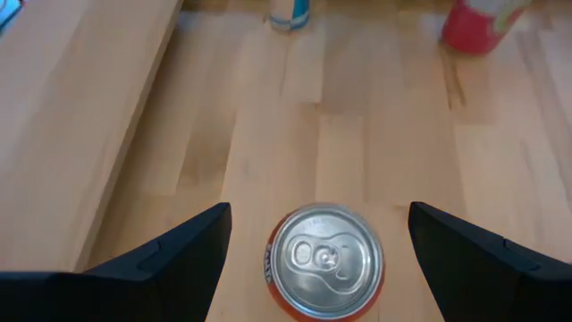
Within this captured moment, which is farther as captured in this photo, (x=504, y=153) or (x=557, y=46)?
(x=557, y=46)

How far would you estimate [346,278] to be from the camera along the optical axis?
13.5 cm

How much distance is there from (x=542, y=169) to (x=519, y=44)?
16.8 cm

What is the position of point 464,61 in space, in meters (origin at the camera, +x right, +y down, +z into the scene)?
(0.209, -0.123, 0.341)

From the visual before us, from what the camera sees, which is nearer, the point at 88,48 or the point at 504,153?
the point at 504,153

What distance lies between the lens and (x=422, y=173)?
285 mm

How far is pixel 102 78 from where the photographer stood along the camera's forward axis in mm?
300

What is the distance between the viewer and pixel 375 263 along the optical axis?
0.14 meters

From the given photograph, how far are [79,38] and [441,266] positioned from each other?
41.2 cm

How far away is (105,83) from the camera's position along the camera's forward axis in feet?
0.97

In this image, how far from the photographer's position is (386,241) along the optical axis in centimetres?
26.0

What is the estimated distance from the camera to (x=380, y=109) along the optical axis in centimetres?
31.9

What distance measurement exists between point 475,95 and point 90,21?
0.45 meters

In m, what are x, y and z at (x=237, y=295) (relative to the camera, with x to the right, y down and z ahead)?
(-0.044, 0.113, 0.247)

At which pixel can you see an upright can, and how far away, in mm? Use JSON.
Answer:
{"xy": [323, 262], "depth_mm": 139}

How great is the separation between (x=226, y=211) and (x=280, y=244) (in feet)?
0.17

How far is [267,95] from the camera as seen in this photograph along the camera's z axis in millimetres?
335
